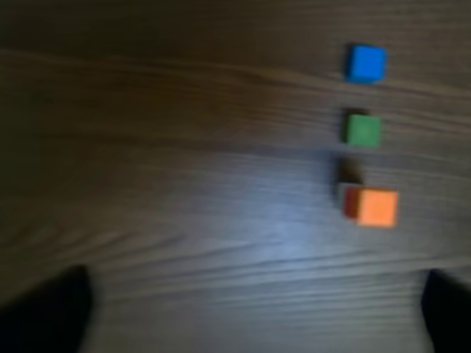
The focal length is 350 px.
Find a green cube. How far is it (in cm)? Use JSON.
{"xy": [363, 133], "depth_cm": 30.4}
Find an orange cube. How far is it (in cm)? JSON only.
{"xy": [378, 202], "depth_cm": 25.6}
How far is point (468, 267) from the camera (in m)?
0.334
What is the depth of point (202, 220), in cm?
32.8
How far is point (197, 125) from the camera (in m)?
0.328
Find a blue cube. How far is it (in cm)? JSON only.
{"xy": [368, 57], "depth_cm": 30.4}
